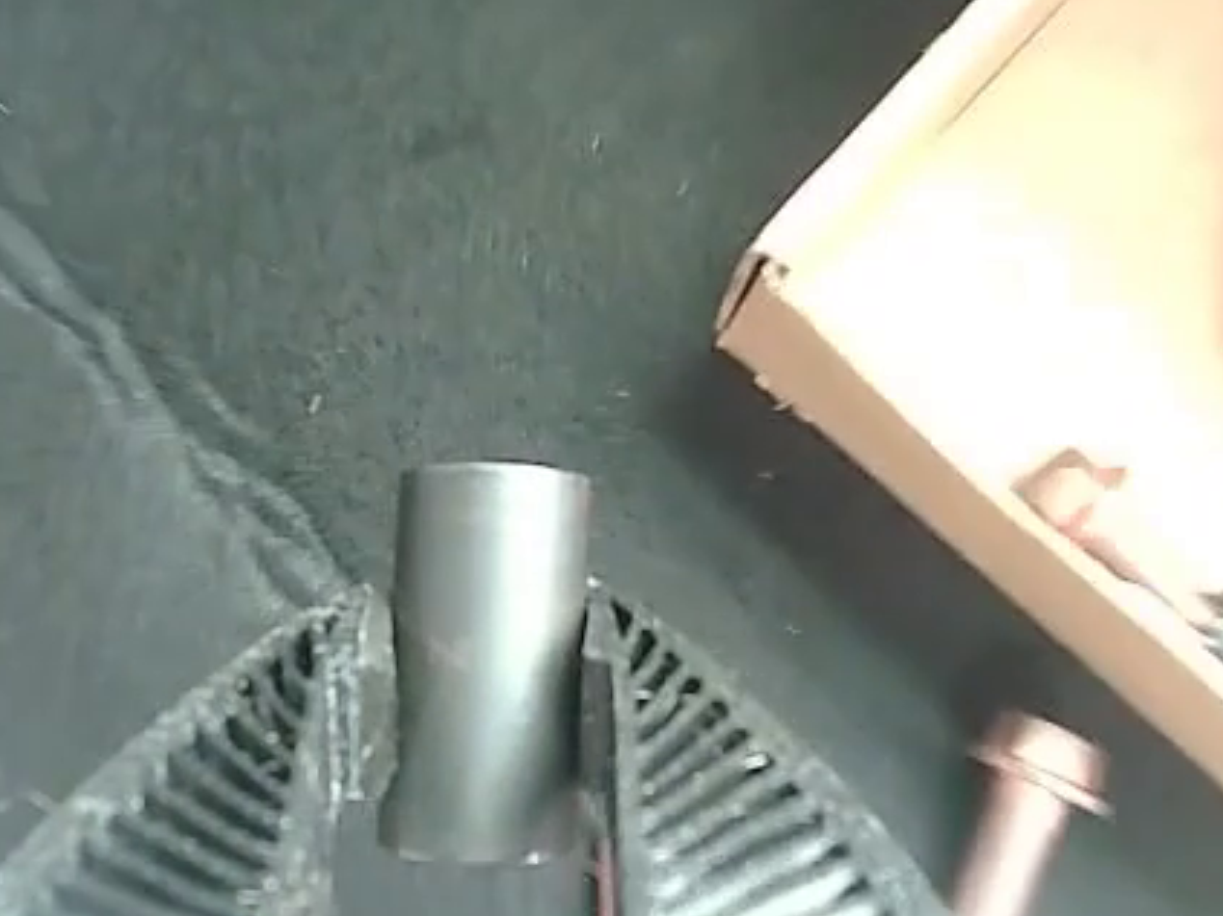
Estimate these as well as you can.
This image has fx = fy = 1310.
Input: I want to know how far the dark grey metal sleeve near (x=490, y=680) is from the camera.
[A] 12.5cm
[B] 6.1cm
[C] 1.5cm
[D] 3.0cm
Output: A
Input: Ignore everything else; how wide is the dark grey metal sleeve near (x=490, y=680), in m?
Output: 0.018m
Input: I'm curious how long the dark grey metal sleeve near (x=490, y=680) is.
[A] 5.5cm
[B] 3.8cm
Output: B
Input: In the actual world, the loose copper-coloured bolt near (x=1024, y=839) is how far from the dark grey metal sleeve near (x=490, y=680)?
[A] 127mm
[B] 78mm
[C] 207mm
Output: A
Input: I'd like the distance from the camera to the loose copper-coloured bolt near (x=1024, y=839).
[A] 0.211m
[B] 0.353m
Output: A
